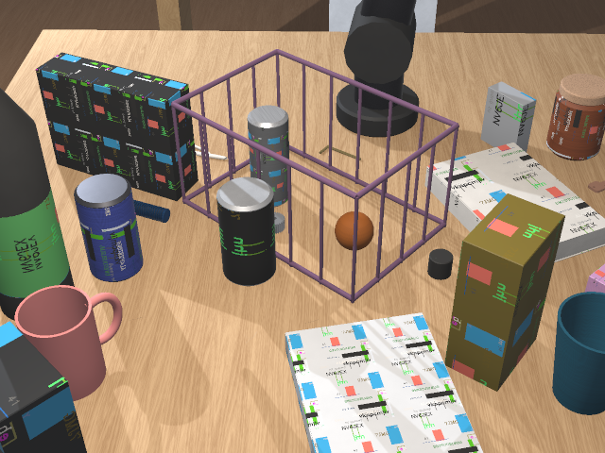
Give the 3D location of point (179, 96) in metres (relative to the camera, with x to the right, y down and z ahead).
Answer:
(-0.160, -0.168, 1.090)

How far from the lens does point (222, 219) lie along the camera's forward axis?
972 millimetres

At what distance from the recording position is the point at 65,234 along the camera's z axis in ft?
3.633

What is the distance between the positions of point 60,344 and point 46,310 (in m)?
0.074

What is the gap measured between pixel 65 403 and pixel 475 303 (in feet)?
1.325

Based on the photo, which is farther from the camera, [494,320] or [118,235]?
[118,235]

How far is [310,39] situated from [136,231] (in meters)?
0.673

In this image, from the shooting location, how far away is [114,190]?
38.45 inches

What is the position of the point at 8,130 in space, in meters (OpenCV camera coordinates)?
(-0.294, -0.096, 0.841)

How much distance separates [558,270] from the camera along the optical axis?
41.15 inches

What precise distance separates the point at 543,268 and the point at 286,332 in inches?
11.09

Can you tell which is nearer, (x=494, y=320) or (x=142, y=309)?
(x=494, y=320)

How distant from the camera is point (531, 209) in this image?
2.786ft

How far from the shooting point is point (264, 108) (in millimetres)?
1096

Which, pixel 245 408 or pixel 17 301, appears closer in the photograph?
pixel 245 408

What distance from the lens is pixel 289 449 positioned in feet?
2.751

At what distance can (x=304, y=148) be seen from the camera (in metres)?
1.232
